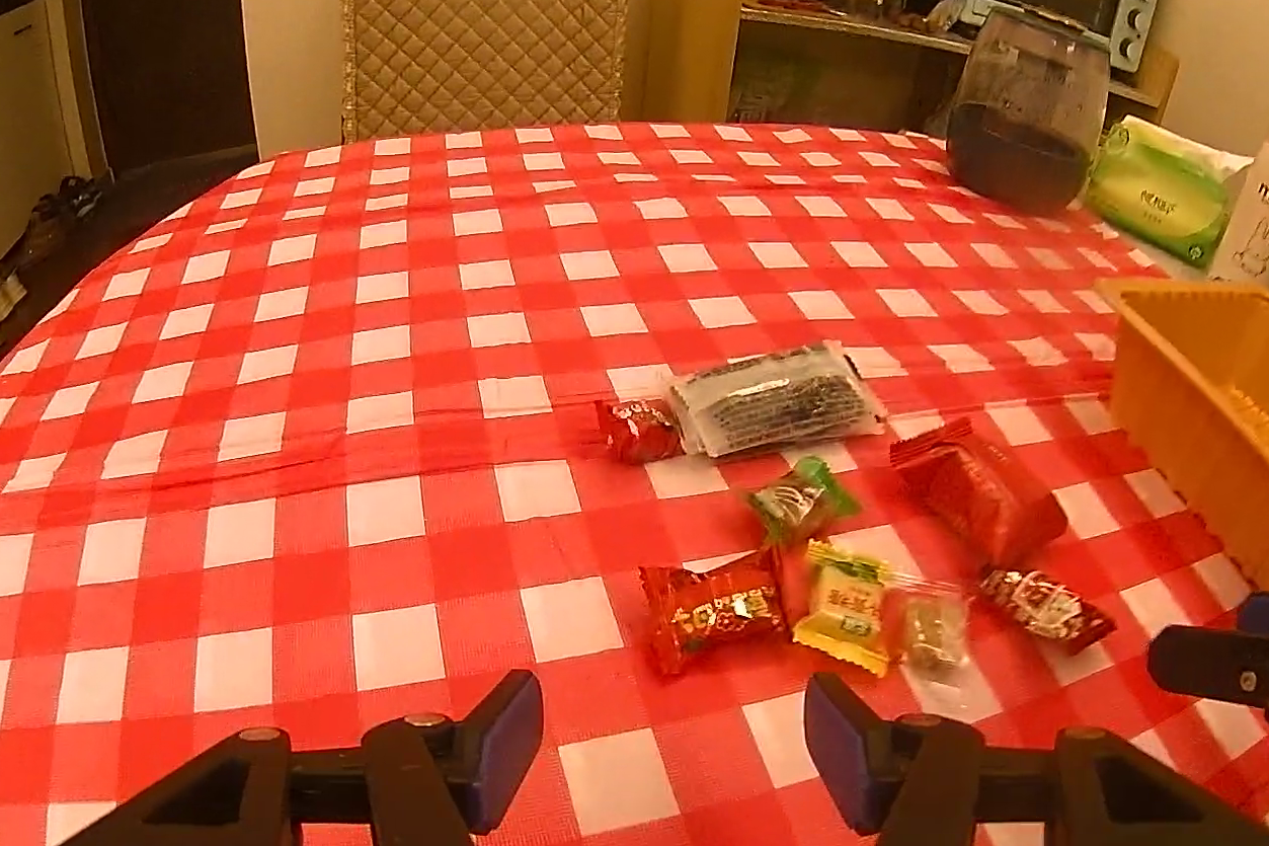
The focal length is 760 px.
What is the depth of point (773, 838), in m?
0.18
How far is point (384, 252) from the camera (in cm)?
37.4
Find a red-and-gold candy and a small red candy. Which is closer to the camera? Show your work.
Red-and-gold candy: pixel (716, 617), depth ~ 21.8 cm
Small red candy: pixel (637, 427), depth ~ 26.6 cm
Compare the depths: 21.8 < 26.6
Closer to the camera: red-and-gold candy
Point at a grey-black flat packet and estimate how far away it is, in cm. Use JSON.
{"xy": [772, 394], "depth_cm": 28.2}
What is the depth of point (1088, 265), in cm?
47.0
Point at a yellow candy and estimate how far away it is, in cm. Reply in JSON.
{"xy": [847, 608], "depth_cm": 22.6}
